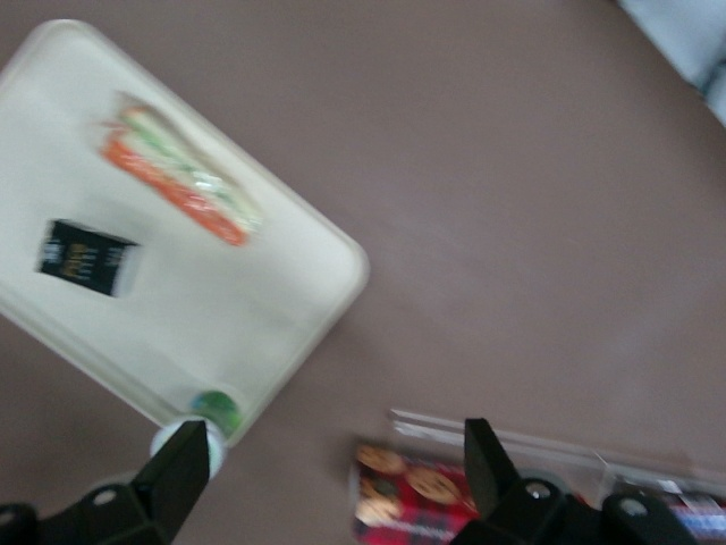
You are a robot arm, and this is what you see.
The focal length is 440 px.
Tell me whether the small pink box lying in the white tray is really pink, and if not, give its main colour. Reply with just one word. Black
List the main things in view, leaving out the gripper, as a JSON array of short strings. ["white tray", "wrapped sandwich", "small black box", "round green and white item", "red plaid package with cookie pictures", "clear plastic container"]
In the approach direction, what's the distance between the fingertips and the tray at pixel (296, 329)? Estimated 28.5 centimeters.
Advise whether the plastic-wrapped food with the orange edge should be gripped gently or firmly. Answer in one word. Gently
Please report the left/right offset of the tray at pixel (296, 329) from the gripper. It comes to 6.4 centimeters left.
